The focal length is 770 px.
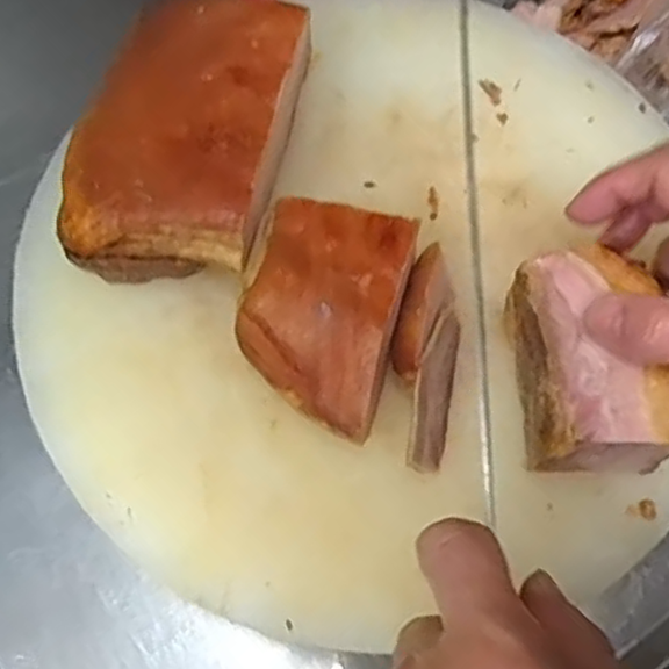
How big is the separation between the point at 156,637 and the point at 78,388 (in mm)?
157

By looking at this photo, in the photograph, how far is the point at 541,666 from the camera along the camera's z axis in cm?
20.4

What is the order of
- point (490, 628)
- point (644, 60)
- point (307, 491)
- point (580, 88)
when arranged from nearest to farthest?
point (490, 628), point (307, 491), point (580, 88), point (644, 60)

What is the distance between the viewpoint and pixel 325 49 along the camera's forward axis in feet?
1.424

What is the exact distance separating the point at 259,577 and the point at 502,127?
0.271 meters

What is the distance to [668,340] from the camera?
0.283 metres

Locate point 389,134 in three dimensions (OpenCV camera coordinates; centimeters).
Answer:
(3.1, -11.4, 43.3)

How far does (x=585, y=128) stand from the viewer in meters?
0.425

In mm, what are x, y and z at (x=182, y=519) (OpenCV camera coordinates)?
(-68, 83, 346)

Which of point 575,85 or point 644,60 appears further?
point 644,60

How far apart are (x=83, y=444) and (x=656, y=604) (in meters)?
0.326

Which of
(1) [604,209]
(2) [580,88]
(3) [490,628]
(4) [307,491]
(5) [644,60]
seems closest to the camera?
(3) [490,628]

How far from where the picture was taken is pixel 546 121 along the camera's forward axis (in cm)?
42.7

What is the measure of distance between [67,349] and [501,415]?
0.210 meters

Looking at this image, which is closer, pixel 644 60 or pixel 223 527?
pixel 223 527

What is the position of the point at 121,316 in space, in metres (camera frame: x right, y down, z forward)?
(-0.104, -0.009, 0.374)

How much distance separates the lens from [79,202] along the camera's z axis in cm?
34.9

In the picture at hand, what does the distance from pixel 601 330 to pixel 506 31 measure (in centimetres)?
22.3

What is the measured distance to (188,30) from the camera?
1.251 ft

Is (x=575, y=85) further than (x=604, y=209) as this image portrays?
Yes

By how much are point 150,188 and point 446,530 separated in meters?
0.204

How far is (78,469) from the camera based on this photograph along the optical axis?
350 millimetres

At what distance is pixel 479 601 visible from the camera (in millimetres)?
215
